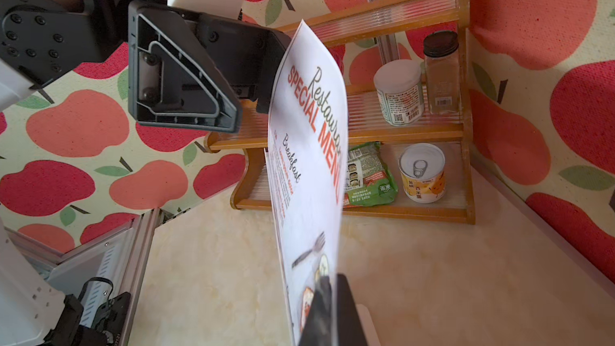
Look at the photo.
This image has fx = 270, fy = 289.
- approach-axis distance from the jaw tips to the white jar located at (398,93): 12.0 inches
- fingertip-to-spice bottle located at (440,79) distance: 13.3 inches
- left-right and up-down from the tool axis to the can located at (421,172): right by 5.9 inches, down by 6.2 inches
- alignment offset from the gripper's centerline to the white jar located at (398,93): right by 3.7 inches, down by 1.2 inches
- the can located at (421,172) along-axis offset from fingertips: 12.3 inches
